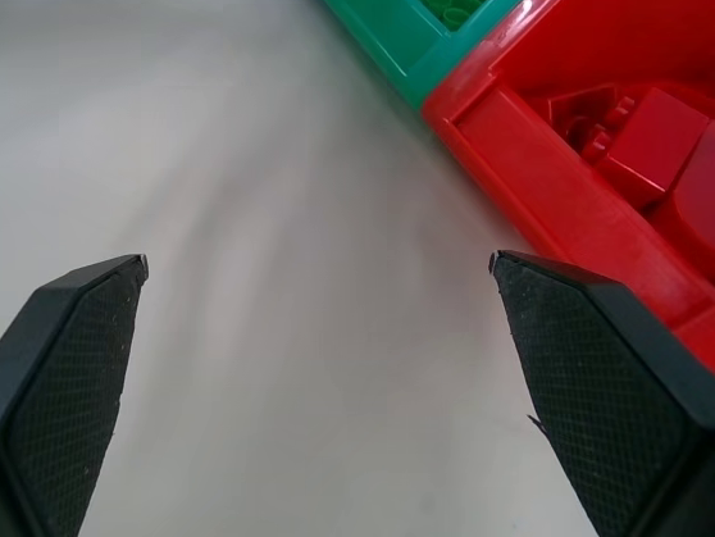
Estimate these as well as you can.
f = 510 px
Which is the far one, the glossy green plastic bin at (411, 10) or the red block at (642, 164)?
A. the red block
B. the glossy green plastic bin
B
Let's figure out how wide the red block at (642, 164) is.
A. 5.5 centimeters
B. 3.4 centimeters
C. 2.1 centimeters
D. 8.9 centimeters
C
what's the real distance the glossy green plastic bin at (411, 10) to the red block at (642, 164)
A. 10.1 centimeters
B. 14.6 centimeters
A
